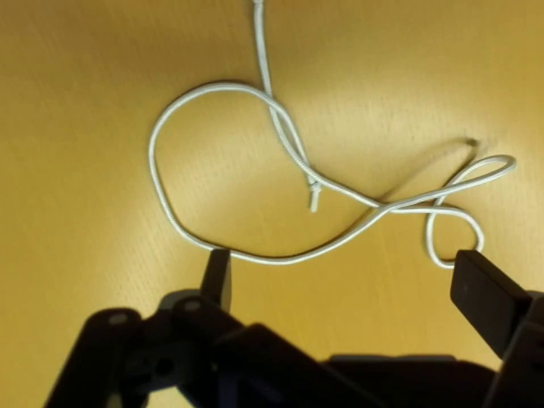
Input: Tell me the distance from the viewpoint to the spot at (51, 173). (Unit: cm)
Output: Somewhere near 37.0 cm.
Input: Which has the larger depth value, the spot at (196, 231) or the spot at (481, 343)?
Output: That's the spot at (481, 343).
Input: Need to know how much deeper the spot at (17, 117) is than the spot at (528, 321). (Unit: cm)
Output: Approximately 24.7 cm.
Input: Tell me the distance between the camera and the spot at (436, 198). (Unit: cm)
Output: Estimated at 39.3 cm.
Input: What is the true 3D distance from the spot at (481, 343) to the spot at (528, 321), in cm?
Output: Close to 41.8 cm.
